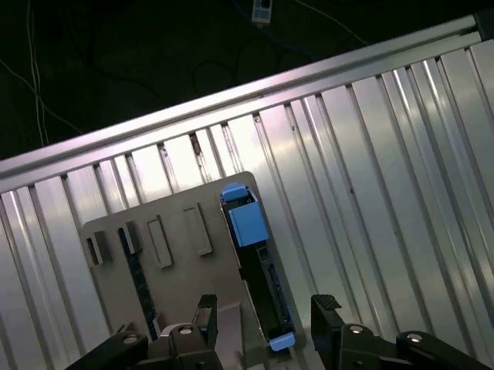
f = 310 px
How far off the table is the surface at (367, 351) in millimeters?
267 millimeters
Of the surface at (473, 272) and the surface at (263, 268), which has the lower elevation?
the surface at (473, 272)
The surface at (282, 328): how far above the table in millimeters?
158 millimeters
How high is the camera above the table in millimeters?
366 millimeters
